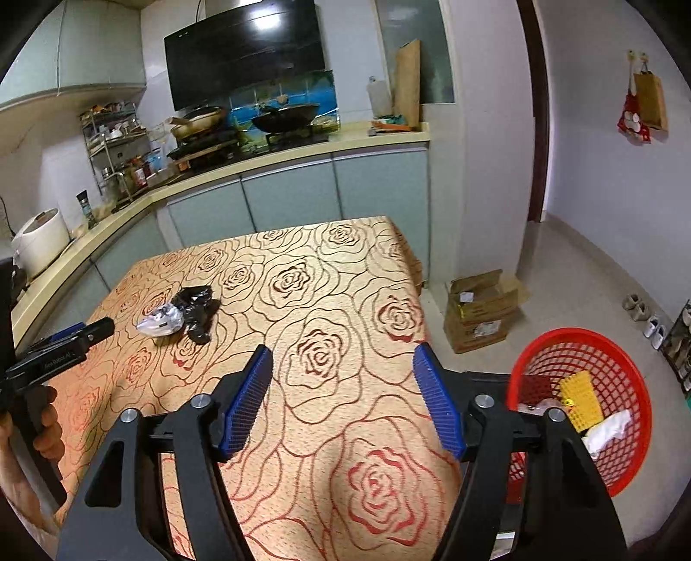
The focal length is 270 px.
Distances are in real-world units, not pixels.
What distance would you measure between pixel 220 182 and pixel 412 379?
1002mm

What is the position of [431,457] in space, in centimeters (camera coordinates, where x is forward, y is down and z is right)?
(16.0, 13.0, 6.5)

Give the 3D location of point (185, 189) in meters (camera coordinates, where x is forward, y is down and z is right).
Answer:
(0.892, -0.382, -0.638)

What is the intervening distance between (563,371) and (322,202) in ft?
3.140

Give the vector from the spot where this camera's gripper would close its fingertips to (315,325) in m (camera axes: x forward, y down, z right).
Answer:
(0.166, 0.010, -0.033)

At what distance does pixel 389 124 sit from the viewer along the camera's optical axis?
926 millimetres

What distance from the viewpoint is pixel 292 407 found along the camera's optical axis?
0.706ft

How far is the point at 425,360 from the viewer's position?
4.16 inches

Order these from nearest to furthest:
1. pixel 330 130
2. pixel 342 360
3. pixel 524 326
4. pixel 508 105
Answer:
pixel 342 360 → pixel 508 105 → pixel 524 326 → pixel 330 130

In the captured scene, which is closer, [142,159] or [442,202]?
[442,202]

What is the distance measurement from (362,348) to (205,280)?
30.5 centimetres

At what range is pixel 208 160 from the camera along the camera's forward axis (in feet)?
3.296

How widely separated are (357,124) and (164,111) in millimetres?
1164

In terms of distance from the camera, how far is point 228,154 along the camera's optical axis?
3.226ft

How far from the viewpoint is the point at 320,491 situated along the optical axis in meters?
0.150

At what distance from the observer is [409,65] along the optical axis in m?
0.764

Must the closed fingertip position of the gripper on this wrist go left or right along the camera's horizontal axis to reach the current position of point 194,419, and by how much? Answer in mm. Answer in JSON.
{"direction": "left", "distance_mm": 46}

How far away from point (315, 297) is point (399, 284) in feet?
0.352

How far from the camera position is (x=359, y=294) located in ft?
1.075

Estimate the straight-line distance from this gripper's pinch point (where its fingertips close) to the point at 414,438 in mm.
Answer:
110

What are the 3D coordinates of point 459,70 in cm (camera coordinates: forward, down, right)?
(52.9, -61.8, 33.6)

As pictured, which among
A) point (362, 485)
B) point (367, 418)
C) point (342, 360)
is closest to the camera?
point (362, 485)

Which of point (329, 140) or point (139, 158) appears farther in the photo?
point (139, 158)

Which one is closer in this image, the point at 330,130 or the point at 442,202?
the point at 442,202

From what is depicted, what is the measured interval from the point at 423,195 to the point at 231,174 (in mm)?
781

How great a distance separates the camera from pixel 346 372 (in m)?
0.239

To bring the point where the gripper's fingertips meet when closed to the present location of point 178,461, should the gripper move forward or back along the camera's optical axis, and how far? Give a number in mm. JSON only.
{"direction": "back", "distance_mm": 82}
